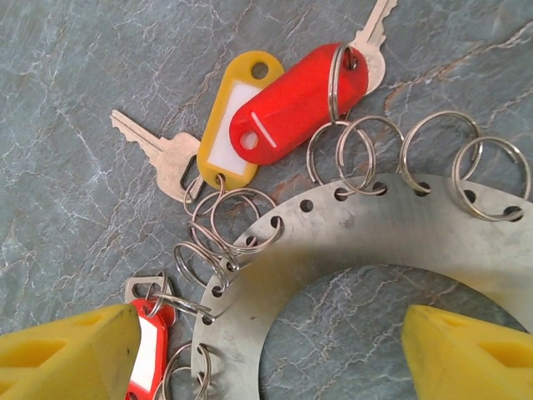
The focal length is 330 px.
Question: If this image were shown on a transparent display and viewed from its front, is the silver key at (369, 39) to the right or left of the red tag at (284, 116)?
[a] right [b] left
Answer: a

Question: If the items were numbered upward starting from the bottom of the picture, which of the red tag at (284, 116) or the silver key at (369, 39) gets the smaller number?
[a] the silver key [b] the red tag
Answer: b

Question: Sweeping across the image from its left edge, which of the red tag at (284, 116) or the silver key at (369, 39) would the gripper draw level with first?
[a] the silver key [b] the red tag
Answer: b

